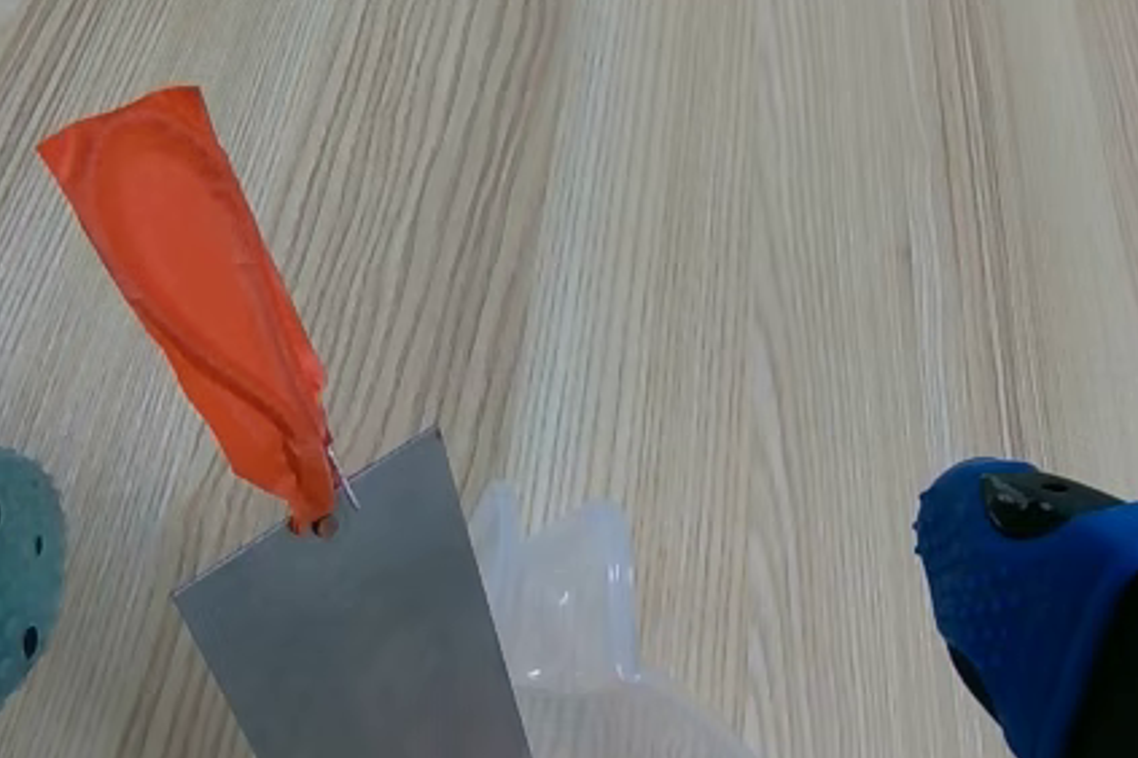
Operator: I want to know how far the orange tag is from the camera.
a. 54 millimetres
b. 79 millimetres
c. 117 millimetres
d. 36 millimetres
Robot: c
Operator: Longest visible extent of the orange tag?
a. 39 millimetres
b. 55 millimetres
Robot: b
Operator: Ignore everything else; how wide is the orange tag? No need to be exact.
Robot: 16 millimetres.
